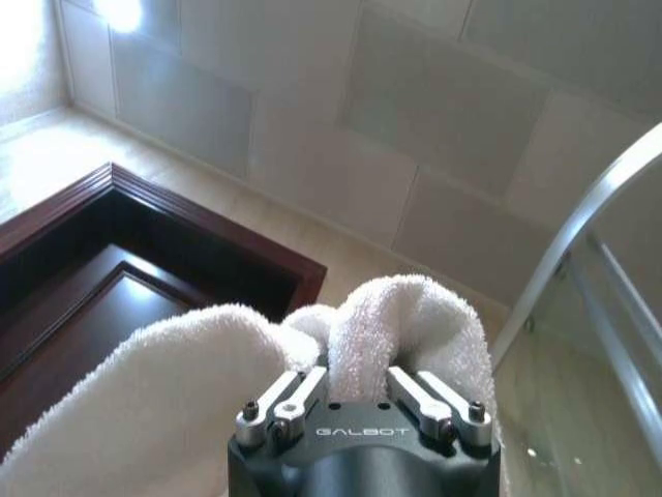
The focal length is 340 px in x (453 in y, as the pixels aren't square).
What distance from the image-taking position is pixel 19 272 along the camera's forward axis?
0.885 metres

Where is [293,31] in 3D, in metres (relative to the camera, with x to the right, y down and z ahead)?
(-0.133, -0.537, 1.093)

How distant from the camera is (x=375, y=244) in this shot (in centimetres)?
131.9

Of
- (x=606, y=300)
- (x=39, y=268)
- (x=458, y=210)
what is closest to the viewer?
(x=606, y=300)

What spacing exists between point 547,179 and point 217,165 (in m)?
1.183

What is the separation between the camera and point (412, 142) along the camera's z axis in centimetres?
114.1

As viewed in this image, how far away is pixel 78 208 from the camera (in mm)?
1024

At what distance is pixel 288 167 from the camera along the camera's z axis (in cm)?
127.3

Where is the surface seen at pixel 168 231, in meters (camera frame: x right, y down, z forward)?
(-0.550, -0.052, 1.113)

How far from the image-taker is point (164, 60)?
1.224 meters

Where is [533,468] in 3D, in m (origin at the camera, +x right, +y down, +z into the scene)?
(0.512, 0.418, 0.860)

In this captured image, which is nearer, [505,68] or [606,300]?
[606,300]

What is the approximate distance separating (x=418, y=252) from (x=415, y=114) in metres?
0.389

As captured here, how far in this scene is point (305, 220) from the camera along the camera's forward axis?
1.309m

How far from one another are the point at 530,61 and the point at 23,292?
58.94 inches

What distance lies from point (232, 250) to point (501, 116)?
0.909m

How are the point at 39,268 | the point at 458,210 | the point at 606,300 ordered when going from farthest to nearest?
the point at 458,210
the point at 39,268
the point at 606,300

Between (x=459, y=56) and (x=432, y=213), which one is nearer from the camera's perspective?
(x=459, y=56)

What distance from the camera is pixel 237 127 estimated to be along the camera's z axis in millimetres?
1260

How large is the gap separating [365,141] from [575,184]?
2.235 ft

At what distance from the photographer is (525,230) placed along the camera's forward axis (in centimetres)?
116.2

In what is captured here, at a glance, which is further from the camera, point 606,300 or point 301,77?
point 301,77

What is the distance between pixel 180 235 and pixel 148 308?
0.204m
